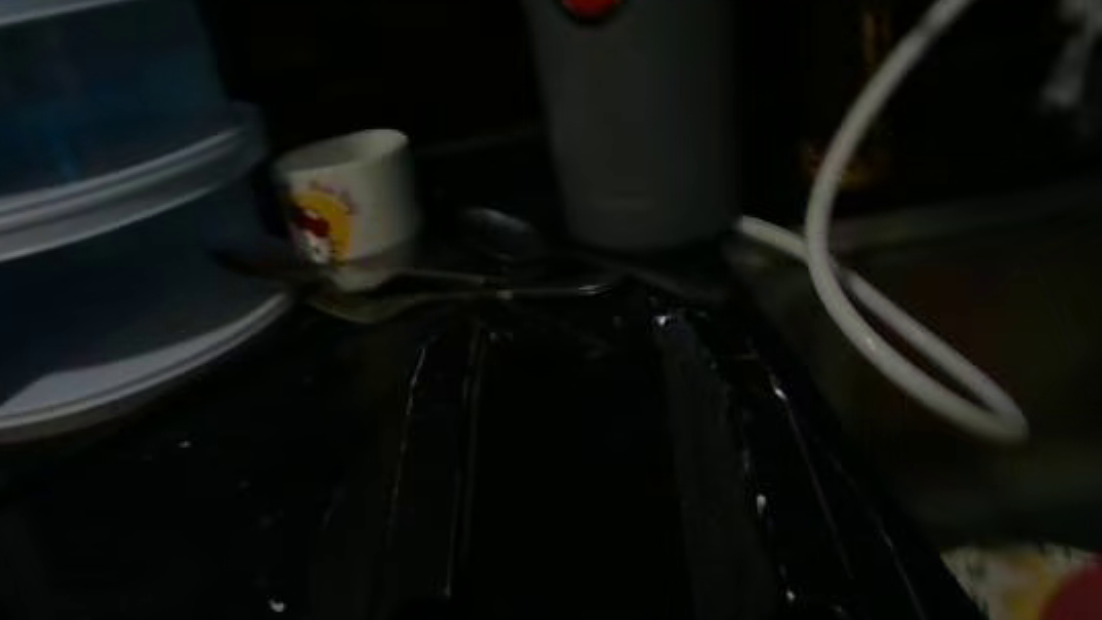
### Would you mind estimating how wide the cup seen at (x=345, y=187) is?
76 mm

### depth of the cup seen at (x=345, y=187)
474 mm

